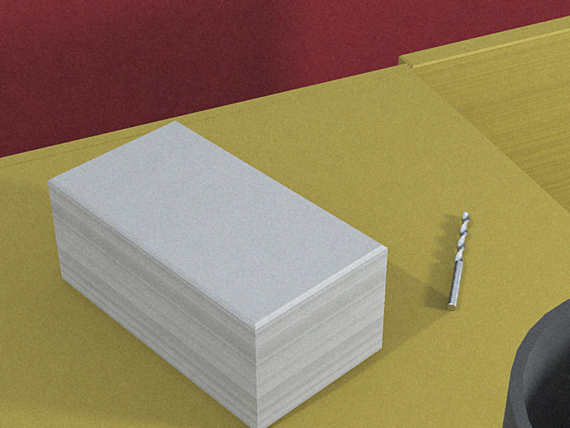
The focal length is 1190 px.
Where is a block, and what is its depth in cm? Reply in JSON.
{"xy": [221, 269], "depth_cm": 39.1}
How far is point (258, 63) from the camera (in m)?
1.143
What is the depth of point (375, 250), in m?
0.400
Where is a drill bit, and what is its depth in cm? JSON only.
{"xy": [458, 265], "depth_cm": 46.4}
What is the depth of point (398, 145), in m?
0.541
